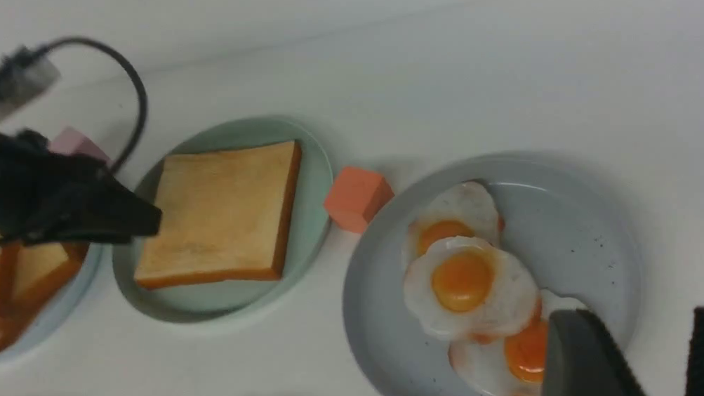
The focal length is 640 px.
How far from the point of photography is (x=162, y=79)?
2.165 feet

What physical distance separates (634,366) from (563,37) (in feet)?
0.885

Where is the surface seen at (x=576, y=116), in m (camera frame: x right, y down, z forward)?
(0.165, -0.060, 0.460)

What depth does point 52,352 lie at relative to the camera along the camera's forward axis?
0.511 m

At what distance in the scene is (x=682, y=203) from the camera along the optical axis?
397 millimetres

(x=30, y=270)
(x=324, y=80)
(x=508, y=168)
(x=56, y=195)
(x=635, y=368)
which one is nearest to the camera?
(x=635, y=368)

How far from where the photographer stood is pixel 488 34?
1.757 ft

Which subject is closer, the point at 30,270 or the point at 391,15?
the point at 30,270

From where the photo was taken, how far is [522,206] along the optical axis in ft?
1.415

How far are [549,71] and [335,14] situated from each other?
21.2cm

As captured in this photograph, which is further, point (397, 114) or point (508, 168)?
point (397, 114)

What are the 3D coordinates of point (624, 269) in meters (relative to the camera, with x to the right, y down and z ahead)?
(0.168, 0.044, 0.385)

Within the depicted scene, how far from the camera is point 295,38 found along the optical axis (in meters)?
0.623

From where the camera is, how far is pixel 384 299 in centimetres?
42.9

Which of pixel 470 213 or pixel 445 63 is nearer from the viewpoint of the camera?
pixel 470 213

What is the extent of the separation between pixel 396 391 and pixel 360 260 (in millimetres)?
94

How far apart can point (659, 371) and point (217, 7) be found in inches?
18.60

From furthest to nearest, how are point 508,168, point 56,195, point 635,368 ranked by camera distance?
point 508,168 → point 56,195 → point 635,368

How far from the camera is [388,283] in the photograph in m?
0.434

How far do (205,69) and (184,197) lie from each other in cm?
17.9

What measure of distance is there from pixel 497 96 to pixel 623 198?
13.3cm

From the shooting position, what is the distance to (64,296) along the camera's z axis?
1.708 feet

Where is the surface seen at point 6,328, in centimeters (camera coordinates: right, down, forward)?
(-26.9, 10.2, 51.4)
